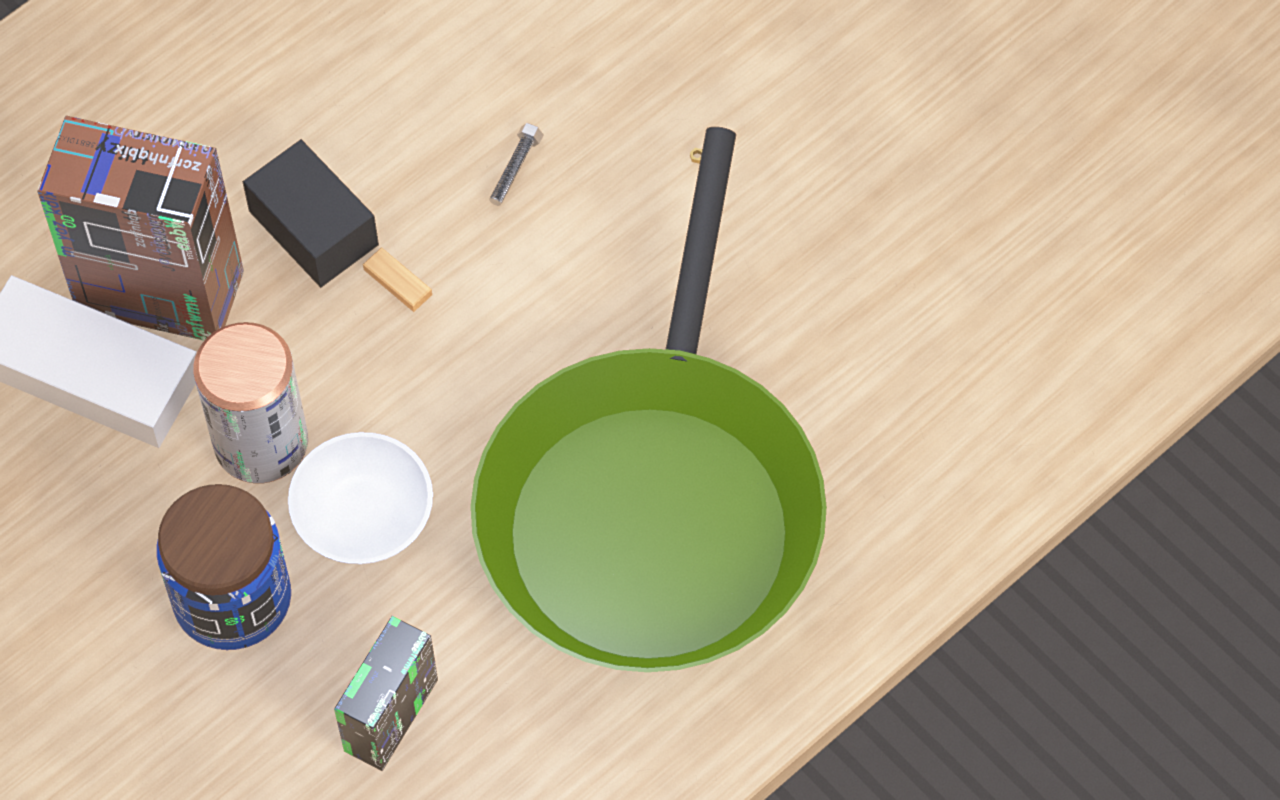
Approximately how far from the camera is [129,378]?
2439 millimetres

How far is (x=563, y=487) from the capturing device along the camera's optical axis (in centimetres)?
243.3

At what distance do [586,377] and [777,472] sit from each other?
147 mm

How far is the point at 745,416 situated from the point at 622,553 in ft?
0.42

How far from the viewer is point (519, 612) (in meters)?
2.35

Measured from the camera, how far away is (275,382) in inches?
92.08

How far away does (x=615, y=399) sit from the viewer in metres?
2.45

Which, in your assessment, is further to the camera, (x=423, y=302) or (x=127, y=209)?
(x=423, y=302)

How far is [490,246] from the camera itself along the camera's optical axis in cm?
252.2

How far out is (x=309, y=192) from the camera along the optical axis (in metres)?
2.49

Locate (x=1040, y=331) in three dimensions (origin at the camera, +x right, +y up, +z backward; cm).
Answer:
(28.2, 4.8, -248.9)

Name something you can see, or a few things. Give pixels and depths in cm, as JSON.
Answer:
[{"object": "box", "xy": [386, 693], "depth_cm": 228.6}]

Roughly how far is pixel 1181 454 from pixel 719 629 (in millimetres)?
1148

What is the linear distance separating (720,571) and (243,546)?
0.33 metres

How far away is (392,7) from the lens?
2.61 m

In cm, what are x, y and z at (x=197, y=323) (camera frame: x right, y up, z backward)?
(-30.9, 5.3, -246.7)
